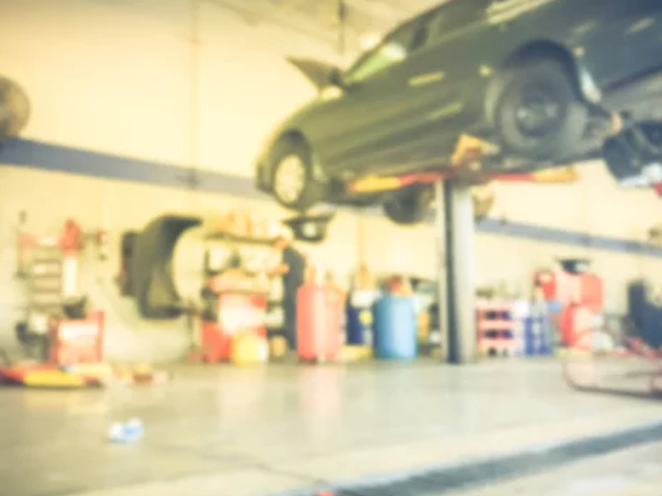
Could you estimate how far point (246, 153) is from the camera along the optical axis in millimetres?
8657

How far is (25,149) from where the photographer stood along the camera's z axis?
6784 mm

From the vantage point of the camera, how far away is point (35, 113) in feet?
22.8

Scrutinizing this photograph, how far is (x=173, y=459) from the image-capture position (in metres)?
1.63

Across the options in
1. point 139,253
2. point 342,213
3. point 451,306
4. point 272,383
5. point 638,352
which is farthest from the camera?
point 342,213

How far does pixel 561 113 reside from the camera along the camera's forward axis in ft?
13.4

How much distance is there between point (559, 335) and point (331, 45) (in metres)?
6.27

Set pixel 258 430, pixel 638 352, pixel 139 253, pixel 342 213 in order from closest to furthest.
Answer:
pixel 258 430 < pixel 638 352 < pixel 139 253 < pixel 342 213

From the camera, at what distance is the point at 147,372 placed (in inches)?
173

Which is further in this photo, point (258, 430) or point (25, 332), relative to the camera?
point (25, 332)

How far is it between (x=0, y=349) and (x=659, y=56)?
6239 mm

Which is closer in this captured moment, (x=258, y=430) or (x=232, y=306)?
(x=258, y=430)

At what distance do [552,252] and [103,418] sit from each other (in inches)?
445

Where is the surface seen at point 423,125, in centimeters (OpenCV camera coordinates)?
(75, -99, 513)

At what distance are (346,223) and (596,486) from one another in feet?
26.9

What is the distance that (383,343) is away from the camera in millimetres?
6817

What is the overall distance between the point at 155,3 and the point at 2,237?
11.6ft

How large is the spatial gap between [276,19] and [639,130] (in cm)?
602

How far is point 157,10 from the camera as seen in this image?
8.08 m

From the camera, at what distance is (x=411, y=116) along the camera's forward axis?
519 cm

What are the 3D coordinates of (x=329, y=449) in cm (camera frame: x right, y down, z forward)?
(0, 54, 172)

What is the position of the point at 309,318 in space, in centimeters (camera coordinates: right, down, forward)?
(-21, 69, 633)

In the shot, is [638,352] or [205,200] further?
[205,200]
